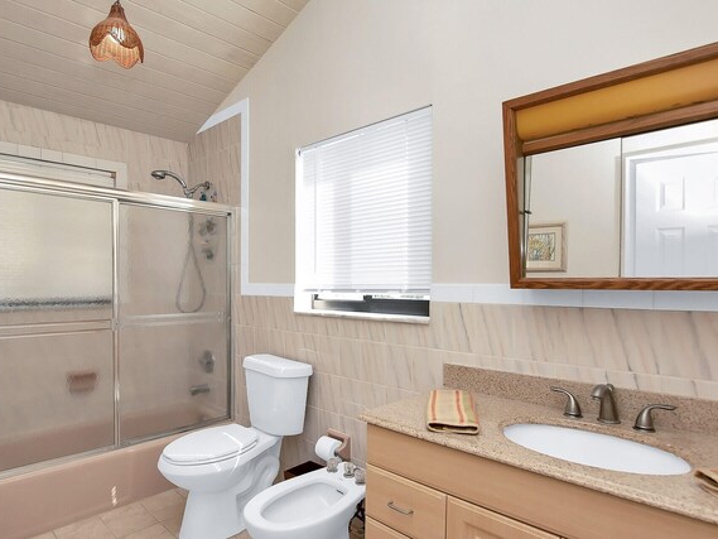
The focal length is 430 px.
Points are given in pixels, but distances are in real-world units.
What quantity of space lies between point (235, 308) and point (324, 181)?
1.14 m

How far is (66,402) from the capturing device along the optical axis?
221 cm

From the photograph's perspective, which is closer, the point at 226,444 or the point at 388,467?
the point at 388,467

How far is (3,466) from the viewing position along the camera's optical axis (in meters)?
2.00

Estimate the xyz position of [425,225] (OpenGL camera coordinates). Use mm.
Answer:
(300, 200, -1953)

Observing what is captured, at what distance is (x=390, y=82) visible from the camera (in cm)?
200

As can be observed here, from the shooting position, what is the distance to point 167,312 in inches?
104

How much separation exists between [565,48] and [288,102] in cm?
155

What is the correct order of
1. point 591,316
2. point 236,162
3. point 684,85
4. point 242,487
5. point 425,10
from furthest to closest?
1. point 236,162
2. point 242,487
3. point 425,10
4. point 591,316
5. point 684,85

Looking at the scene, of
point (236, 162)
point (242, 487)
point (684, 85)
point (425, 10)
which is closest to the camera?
point (684, 85)

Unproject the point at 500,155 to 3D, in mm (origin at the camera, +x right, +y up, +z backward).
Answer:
(525, 424, -1619)

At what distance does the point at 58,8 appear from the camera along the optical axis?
6.97 ft

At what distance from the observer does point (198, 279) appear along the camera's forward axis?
110 inches

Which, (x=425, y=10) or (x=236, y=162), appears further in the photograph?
(x=236, y=162)

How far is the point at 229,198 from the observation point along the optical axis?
2.99m

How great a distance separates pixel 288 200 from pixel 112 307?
1.16m

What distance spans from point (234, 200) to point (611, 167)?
2.29 metres

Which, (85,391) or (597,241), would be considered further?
(85,391)

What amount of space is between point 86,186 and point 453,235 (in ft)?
6.33

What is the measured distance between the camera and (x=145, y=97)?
9.16ft

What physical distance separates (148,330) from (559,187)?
2315 millimetres

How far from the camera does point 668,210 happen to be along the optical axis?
1.25 metres

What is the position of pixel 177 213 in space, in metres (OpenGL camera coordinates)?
(-1.16, 0.35, -2.70)
